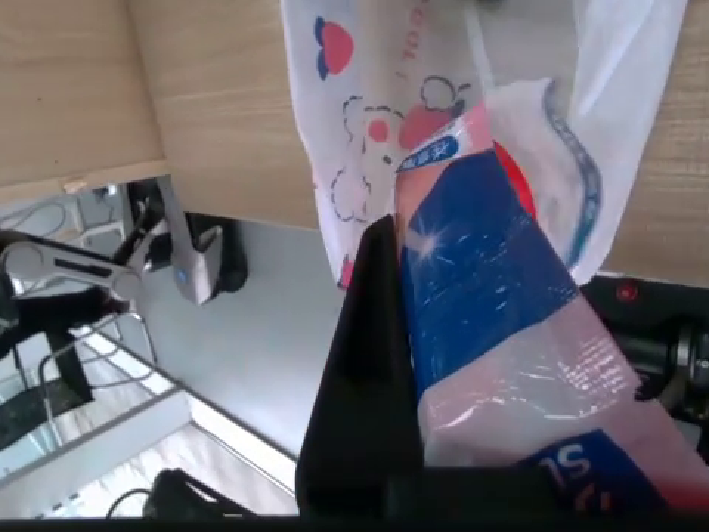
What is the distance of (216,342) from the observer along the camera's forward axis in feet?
7.246

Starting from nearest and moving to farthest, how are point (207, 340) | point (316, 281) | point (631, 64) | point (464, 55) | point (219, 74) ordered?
1. point (631, 64)
2. point (464, 55)
3. point (219, 74)
4. point (316, 281)
5. point (207, 340)

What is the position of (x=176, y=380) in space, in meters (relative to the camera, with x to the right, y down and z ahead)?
(-0.984, 0.632, 2.679)

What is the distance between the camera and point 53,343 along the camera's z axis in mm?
2537

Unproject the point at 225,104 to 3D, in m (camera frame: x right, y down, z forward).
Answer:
(-0.120, -0.152, 0.448)

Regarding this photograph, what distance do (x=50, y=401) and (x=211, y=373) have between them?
3.281 feet

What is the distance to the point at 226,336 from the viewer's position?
6.945 feet

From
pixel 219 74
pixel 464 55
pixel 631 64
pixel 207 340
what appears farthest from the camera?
pixel 207 340

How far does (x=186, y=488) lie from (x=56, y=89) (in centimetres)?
55.2

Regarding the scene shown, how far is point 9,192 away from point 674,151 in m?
0.584

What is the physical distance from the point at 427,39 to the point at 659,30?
0.427 ft

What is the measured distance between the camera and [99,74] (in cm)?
52.7

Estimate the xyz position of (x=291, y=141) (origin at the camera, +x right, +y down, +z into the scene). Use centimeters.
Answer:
(-5.2, -10.5, 40.1)

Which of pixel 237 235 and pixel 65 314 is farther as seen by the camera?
pixel 65 314

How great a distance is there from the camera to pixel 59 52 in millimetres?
498

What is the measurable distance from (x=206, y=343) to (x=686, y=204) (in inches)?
89.44

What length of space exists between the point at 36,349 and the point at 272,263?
5.895 feet

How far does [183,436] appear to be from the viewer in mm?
2665

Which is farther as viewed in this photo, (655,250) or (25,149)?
(25,149)

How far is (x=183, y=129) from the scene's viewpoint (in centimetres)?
51.8

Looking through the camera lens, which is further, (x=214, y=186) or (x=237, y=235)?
(x=237, y=235)

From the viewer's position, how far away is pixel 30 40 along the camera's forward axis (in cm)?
47.9

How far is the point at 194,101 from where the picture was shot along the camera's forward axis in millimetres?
485
